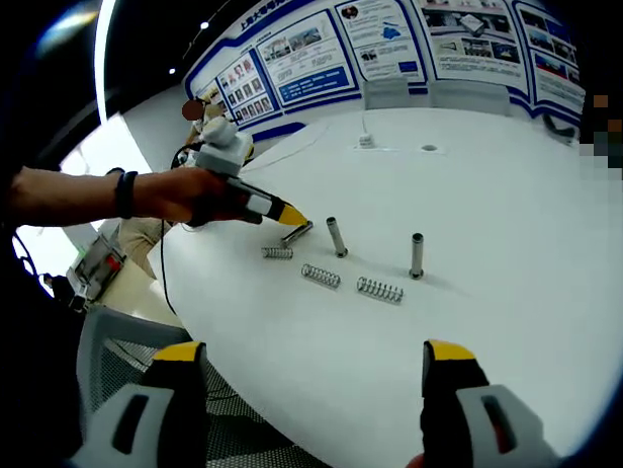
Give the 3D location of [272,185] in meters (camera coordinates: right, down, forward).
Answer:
(-0.103, -0.128, 0.548)

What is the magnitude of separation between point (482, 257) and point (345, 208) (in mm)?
233

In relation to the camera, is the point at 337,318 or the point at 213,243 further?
the point at 213,243

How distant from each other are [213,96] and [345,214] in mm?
4226

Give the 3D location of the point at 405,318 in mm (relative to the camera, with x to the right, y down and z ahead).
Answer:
(93, 84, 186)

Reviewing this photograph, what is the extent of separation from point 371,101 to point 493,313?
207.0 cm

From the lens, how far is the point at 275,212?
290 mm

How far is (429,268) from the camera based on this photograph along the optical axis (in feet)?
0.712

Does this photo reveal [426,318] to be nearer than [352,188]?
Yes

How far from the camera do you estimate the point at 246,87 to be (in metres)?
2.619

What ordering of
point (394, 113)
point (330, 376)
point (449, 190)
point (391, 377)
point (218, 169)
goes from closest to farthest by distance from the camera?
point (391, 377)
point (330, 376)
point (218, 169)
point (449, 190)
point (394, 113)

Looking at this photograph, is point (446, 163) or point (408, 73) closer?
point (446, 163)

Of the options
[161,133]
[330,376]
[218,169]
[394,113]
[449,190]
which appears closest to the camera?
[330,376]

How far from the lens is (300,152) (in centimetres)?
69.4

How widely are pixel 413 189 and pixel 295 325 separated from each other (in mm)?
289

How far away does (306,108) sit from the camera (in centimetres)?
244.4

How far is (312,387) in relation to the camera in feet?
0.534

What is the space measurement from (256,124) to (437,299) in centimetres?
364.1

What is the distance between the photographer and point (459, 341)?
14.4 centimetres

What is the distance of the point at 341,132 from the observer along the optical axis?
755 millimetres

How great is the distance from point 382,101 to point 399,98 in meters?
0.170

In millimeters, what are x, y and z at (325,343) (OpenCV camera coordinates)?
(14, 111, 195)

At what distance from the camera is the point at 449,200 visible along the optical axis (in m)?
0.288
